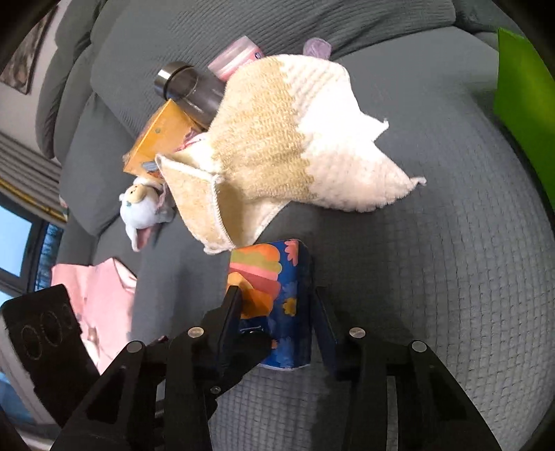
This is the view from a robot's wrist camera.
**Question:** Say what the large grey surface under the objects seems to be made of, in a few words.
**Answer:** Woven grey fabric

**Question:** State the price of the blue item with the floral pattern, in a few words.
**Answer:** Can't tell from the photo

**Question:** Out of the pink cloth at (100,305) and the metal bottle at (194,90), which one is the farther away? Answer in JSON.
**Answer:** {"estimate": "pink cloth"}

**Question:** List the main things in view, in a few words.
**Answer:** Black gripper, blue floral item, cream cloth, orange box, dark cylinder, small white plush toy, pink cloth, green object, grey fabric surface

